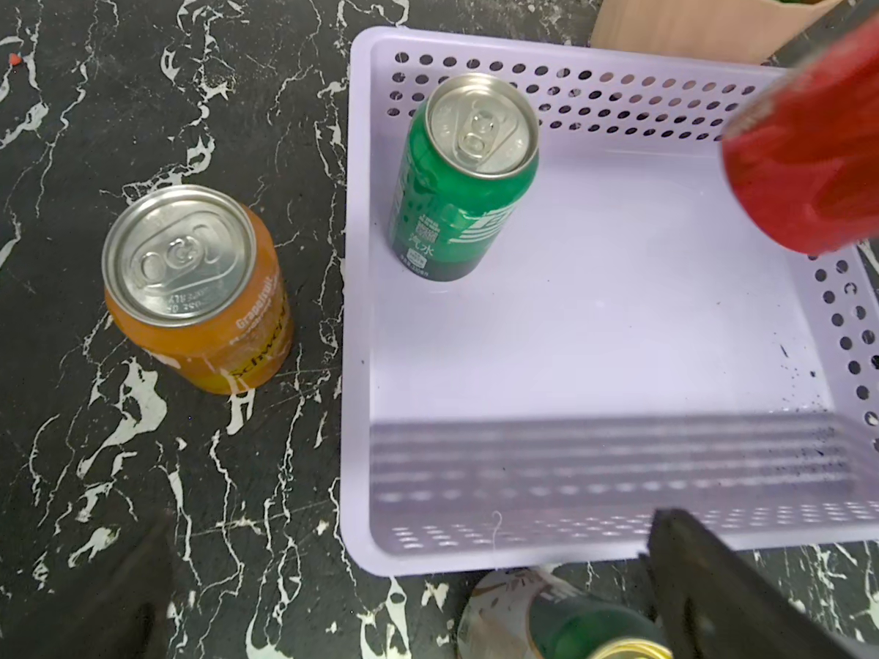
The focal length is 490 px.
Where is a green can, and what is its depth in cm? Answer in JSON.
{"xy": [471, 144], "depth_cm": 22.1}
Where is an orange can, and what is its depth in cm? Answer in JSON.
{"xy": [193, 281], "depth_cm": 18.0}
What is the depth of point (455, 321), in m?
0.307
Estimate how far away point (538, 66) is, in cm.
30.9
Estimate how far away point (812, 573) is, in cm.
28.8
